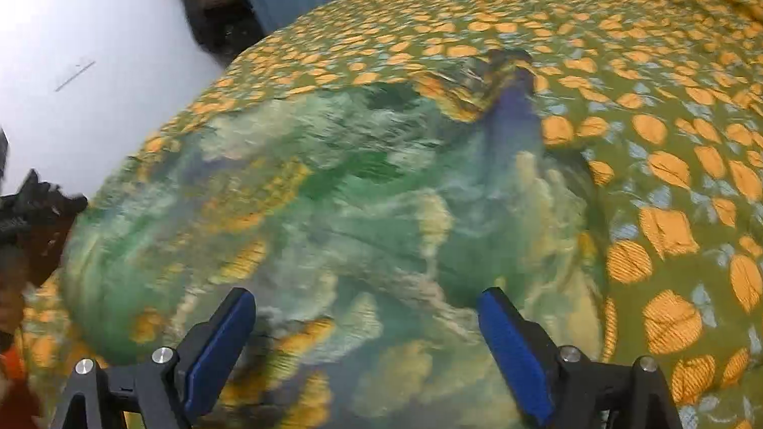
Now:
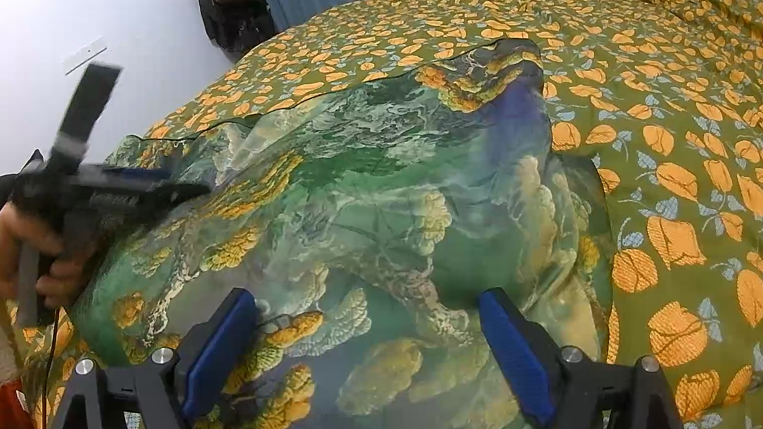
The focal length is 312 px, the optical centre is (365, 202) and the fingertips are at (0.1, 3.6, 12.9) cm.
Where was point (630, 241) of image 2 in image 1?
[623, 233]
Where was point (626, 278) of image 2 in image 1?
[621, 269]
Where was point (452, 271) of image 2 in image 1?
[455, 271]
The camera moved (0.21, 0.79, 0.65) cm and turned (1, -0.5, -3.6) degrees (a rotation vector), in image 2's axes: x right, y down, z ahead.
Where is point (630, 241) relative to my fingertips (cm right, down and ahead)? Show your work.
Match in image 1: (623, 233)
Lens distortion: too large to triangulate
Estimated depth: about 13.1 cm
Right of the camera: about 15.4 cm
Down from the camera: about 2.2 cm
Offset = (right, down, depth) - fingertips = (15.4, 2.2, 13.1) - (0.1, 3.6, 12.9) = (15.3, -1.4, 0.2) cm
Between the fingers? no
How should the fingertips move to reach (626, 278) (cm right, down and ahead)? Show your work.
Match in image 1: (621, 269)
Lens distortion: too large to triangulate
Estimated depth: about 11.6 cm
Right of the camera: about 13.6 cm
Down from the camera: about 3.9 cm
Offset = (right, down, depth) - fingertips = (13.6, 3.9, 11.6) - (0.1, 3.6, 12.9) = (13.5, 0.3, -1.3) cm
Between the fingers? no
